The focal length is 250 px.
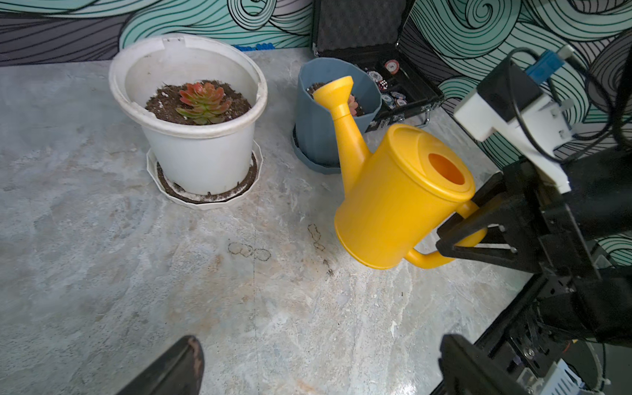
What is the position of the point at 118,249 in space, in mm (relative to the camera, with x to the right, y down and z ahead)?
(-250, 62, 318)

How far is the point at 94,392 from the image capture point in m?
0.24

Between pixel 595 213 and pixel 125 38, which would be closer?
pixel 595 213

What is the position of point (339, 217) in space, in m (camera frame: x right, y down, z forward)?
(0.027, 0.022, 0.281)

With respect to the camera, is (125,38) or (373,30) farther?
(373,30)

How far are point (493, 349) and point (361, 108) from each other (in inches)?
16.88

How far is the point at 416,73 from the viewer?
27.33 inches

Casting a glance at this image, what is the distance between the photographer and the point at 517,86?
0.17 m

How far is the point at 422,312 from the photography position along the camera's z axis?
14.62 inches

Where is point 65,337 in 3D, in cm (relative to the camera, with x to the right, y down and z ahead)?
(-26.5, 13.9, 26.2)

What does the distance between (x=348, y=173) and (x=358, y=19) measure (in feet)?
1.77

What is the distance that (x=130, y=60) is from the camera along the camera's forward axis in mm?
296

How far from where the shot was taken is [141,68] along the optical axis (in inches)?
12.25

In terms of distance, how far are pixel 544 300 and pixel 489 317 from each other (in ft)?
0.33

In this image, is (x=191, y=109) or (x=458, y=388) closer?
(x=458, y=388)

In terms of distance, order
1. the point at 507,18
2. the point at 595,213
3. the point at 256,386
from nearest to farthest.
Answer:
the point at 595,213 → the point at 256,386 → the point at 507,18

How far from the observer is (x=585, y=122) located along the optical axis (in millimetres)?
534

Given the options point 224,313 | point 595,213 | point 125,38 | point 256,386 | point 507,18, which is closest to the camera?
point 595,213

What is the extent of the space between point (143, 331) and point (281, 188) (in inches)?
9.96

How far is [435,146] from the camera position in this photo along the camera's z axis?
0.778 feet

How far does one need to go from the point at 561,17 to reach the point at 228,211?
0.76 metres

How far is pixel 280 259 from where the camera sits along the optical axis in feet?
1.19

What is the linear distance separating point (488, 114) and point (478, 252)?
116mm
